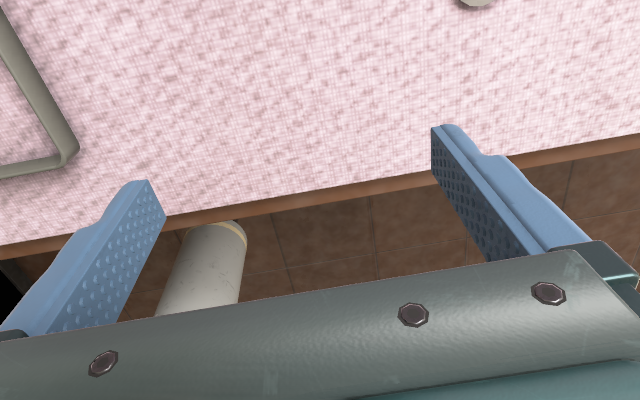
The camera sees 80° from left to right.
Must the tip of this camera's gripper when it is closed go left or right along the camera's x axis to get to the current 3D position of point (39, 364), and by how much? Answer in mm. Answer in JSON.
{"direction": "left", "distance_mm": 36}

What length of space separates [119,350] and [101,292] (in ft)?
0.183

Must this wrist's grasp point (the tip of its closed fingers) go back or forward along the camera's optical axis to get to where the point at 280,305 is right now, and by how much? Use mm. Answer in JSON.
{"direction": "back", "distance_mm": 87}

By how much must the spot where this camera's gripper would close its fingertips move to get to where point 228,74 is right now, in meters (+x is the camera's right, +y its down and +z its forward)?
(-0.049, -0.072, 0.096)

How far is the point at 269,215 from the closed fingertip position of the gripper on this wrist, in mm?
1085

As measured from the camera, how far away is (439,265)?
138.8 cm

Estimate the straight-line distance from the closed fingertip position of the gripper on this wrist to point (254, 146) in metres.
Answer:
0.134

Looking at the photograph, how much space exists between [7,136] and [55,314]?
9.44 inches

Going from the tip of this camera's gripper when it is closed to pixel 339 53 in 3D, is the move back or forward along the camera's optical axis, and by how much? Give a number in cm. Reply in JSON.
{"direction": "forward", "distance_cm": 9.3}

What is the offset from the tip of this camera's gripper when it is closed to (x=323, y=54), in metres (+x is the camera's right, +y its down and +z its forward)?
(0.014, -0.084, 0.093)

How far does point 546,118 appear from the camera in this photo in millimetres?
278

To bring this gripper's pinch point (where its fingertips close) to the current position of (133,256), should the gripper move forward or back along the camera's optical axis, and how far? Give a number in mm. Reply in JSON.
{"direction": "back", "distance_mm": 22}

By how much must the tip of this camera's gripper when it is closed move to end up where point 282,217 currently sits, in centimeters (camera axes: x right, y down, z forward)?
(-11.1, 6.7, 108.0)

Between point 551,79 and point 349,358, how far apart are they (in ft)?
0.919

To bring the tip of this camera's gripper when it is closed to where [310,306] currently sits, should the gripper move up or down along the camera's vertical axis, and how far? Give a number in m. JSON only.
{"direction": "down", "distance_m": 0.028}

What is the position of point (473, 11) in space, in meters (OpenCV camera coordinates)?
(0.095, -0.117, 0.235)

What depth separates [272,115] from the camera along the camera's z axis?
0.265 meters

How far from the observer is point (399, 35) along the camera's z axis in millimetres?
241

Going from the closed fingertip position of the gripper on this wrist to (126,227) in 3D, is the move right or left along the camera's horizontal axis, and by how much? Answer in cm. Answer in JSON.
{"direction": "left", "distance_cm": 5.4}

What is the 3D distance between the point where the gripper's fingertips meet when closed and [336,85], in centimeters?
12.6
